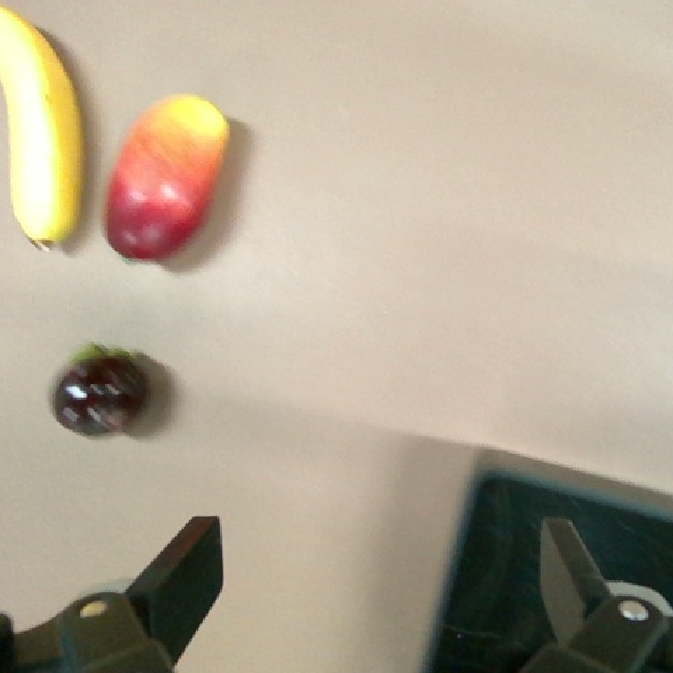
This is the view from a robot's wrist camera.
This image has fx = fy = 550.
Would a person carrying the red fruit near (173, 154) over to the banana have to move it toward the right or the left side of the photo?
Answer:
left
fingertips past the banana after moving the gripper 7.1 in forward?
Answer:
no
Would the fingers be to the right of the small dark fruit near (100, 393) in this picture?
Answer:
yes
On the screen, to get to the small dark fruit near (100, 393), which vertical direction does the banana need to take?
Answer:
down
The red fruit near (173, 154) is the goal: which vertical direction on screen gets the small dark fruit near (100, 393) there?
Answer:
up
